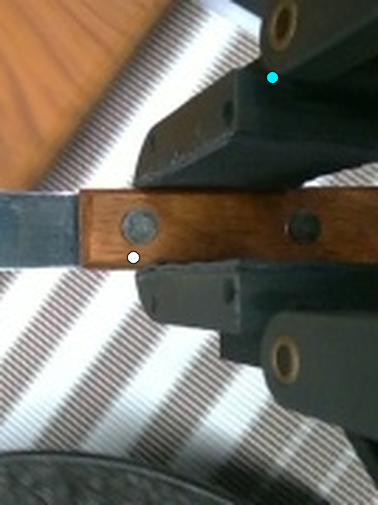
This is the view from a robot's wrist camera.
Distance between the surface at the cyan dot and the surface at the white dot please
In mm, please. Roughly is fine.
Approximately 33 mm
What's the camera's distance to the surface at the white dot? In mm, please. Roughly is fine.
Approximately 92 mm
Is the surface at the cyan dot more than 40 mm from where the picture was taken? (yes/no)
Yes
